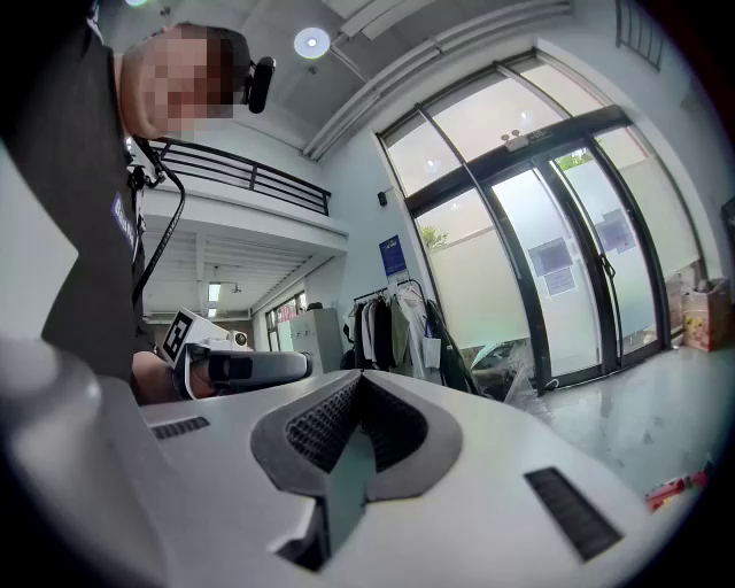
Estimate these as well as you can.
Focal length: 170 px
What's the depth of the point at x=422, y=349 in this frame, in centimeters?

~149.7 cm

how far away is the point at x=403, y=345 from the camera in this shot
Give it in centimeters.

~145.5 cm

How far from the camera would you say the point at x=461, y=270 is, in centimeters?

~189.7 cm

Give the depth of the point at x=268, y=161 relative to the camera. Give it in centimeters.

~231.9 cm

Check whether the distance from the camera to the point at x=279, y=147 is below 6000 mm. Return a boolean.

true

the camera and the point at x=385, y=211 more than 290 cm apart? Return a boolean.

false

